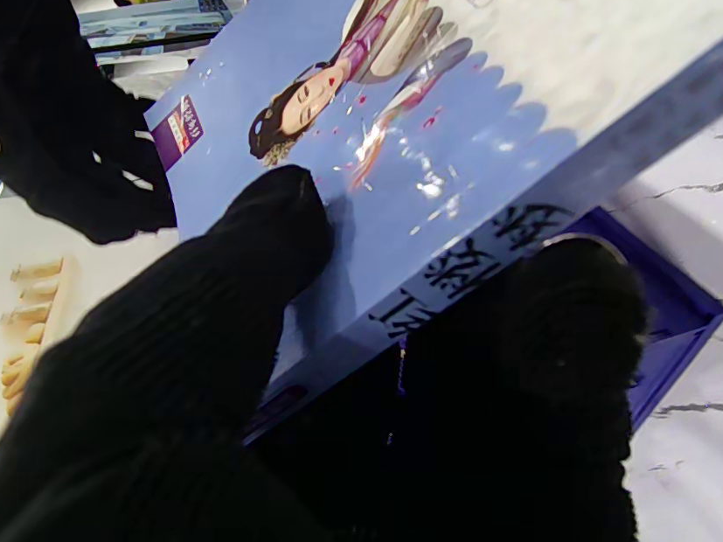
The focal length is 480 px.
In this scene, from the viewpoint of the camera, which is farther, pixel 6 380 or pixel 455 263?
pixel 6 380

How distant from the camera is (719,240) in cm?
20.0

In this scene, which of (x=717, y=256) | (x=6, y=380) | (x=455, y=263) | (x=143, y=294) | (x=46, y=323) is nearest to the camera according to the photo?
(x=143, y=294)

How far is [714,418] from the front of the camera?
220mm

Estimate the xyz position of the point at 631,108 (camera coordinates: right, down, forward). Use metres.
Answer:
(0.040, -0.024, 0.074)

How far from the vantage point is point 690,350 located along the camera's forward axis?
217 mm

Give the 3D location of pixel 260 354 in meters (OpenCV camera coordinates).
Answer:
(-0.016, 0.013, 0.074)

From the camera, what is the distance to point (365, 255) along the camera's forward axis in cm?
9.9

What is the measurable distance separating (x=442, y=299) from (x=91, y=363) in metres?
0.061

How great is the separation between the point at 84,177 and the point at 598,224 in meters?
0.253

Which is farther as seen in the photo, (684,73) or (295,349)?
(295,349)

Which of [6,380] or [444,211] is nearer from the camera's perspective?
[444,211]

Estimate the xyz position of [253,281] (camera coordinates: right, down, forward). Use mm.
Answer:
(-17, 2, 75)

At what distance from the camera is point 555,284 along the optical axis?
7.6 cm

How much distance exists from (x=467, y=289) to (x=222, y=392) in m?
0.049

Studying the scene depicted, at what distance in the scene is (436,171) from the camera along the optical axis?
0.095 meters

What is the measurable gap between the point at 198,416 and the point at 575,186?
6.9cm

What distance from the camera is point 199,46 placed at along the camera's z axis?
1.495 meters

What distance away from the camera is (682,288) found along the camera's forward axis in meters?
0.215

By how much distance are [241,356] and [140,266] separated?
94.1 centimetres

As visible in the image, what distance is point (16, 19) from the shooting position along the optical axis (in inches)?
7.54

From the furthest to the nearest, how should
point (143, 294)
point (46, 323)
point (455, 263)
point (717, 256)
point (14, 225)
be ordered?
point (14, 225), point (46, 323), point (717, 256), point (455, 263), point (143, 294)
